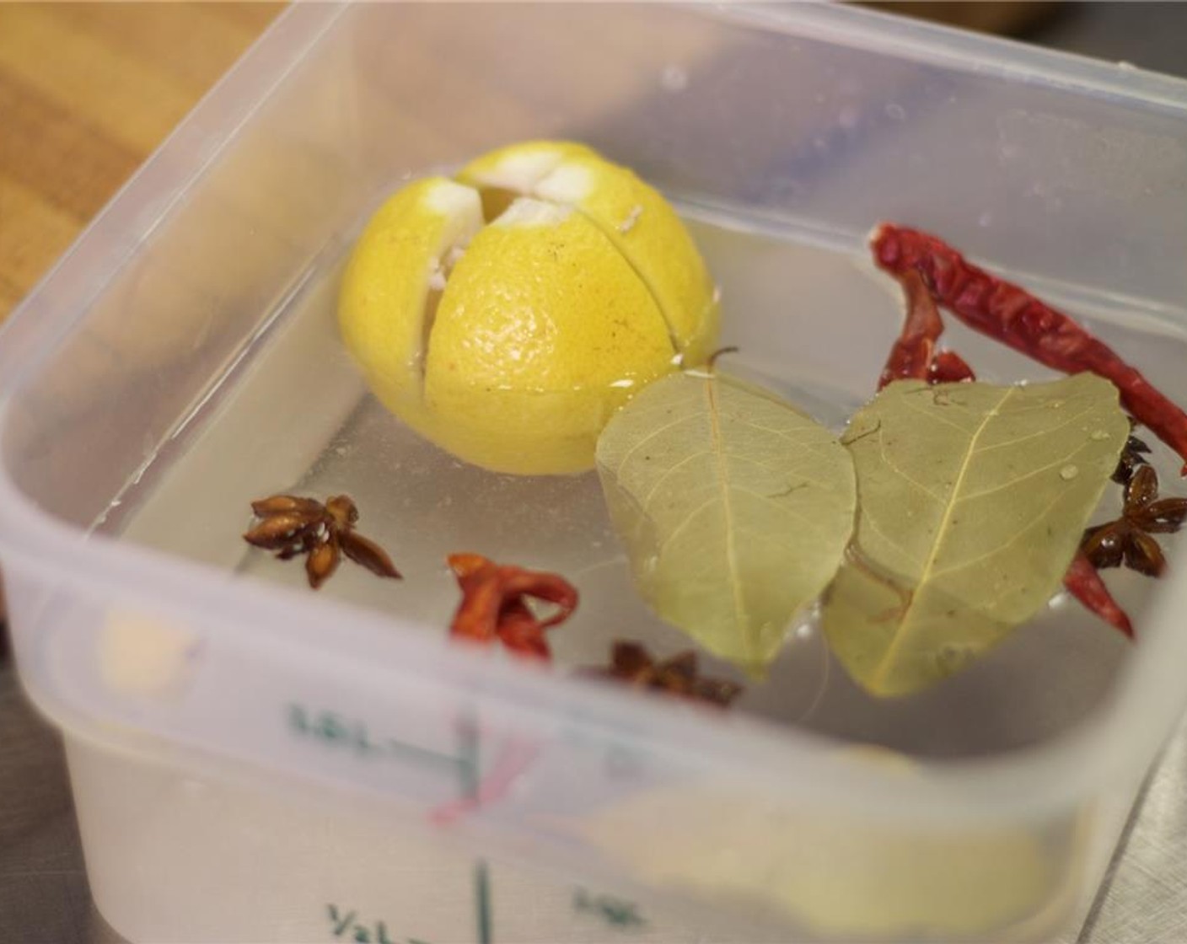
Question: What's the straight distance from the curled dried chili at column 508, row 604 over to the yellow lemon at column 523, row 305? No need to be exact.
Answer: 6cm

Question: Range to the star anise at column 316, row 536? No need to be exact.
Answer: 48cm

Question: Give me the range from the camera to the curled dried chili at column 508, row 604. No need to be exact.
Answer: 45cm

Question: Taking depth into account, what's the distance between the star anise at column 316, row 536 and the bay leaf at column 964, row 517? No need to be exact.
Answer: 12cm

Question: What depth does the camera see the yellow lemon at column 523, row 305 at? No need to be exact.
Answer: 48cm

